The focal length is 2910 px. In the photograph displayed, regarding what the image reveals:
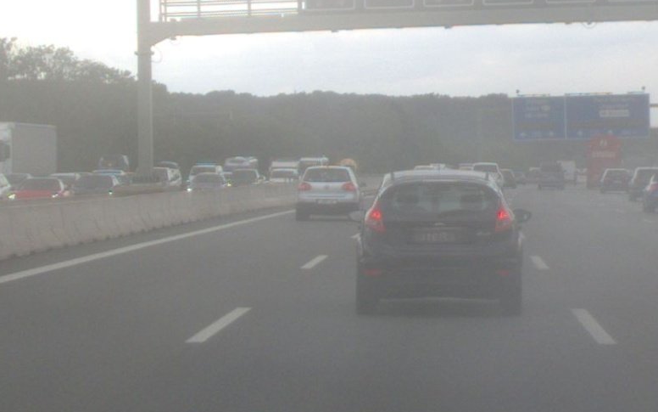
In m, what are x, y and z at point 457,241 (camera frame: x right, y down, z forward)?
(1.20, 0.33, 27.21)

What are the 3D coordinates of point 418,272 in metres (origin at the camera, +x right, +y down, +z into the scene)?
(0.83, 0.61, 27.09)

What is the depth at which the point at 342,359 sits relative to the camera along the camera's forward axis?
22.6m

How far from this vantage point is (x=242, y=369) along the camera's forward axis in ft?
70.5

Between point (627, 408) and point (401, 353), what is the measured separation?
5322 mm

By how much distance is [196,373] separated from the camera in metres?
21.3

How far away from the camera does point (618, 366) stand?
2229 centimetres

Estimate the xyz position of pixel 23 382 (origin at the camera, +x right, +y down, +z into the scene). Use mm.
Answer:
(-2110, 1215, 20230)

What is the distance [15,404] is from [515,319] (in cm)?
1026

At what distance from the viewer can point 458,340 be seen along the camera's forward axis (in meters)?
25.2

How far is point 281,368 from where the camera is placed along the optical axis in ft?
70.7

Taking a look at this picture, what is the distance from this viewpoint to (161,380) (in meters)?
20.2

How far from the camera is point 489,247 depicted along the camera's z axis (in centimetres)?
2705

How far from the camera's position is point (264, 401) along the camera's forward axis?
61.5 feet
